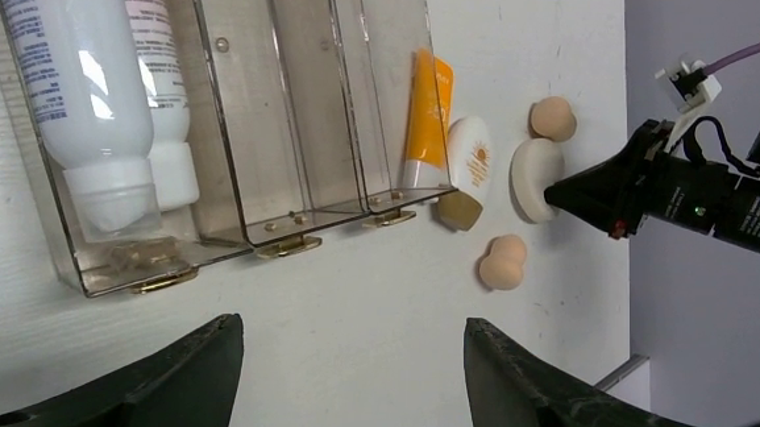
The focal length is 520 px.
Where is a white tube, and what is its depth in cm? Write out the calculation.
Pixel: (61, 0)
Edges: (30, 99), (139, 74)
Size in the image = sqrt((139 - 30)**2 + (99 - 74)**2) = 112 px
True size ~ 4.2 cm
Distance from the camera = focal length * true size / size in the image = 520 * 4.2 / 112 = 19.5 cm
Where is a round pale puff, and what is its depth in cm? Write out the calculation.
Pixel: (539, 166)
Edges: (538, 139), (538, 223)
Size in the image = 223 - 139 = 84 px
True size ~ 8.5 cm
Distance from the camera = focal length * true size / size in the image = 520 * 8.5 / 84 = 52.6 cm
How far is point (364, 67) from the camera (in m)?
0.378
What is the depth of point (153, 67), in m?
0.239
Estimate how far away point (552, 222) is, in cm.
56.5
